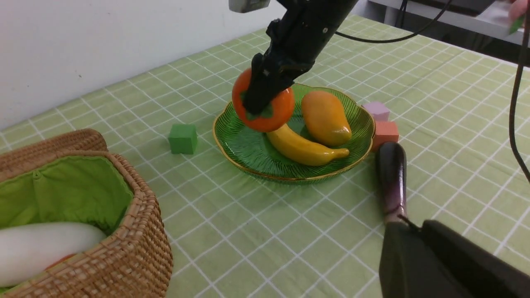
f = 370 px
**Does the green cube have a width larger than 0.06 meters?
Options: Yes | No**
No

